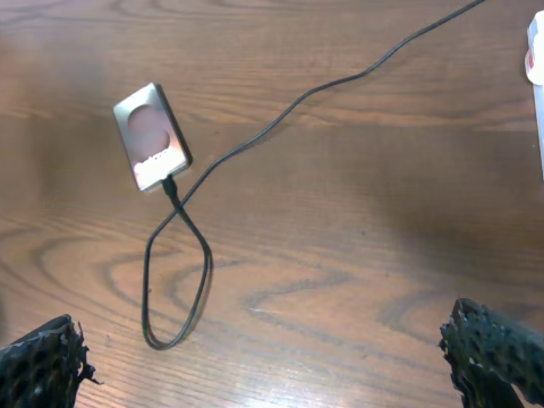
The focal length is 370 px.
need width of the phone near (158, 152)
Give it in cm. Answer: approx. 8.2 cm
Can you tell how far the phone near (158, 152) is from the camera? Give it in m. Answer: approx. 0.492 m
